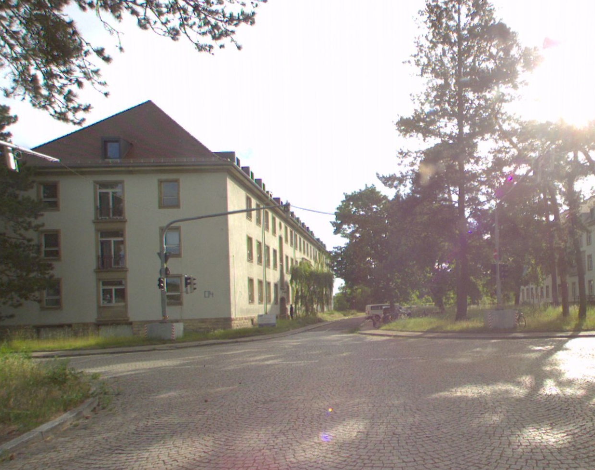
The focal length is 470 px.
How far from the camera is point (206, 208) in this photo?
37260mm

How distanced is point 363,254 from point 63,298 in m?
22.1

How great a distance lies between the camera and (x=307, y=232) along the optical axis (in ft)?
254

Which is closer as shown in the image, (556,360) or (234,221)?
(556,360)

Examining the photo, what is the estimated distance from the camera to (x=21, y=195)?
39.8 meters

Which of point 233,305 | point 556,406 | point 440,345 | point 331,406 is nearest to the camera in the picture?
point 556,406

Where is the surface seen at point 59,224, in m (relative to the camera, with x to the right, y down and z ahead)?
(-16.07, -0.35, 39.02)

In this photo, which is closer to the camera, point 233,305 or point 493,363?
point 493,363

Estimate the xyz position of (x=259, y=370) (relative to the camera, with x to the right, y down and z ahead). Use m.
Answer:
(-0.91, 3.46, 12.34)

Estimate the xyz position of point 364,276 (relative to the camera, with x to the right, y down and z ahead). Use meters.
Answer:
(6.42, 3.83, 43.55)

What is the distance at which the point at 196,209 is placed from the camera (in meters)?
37.4

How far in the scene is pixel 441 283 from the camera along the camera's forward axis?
6146 centimetres

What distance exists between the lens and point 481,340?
17350 millimetres

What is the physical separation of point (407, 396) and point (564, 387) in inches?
110

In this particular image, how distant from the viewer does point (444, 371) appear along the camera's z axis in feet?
32.4

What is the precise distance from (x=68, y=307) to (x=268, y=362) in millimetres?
28179

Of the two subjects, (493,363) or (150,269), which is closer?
(493,363)

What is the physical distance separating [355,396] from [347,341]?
13684 mm

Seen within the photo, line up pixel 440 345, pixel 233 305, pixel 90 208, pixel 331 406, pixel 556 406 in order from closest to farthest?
pixel 556 406 → pixel 331 406 → pixel 440 345 → pixel 233 305 → pixel 90 208

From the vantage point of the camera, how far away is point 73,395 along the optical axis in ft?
27.8

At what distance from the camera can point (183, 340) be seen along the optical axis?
26.7 meters

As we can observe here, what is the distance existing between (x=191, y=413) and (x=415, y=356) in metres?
7.51

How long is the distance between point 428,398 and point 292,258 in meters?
52.5
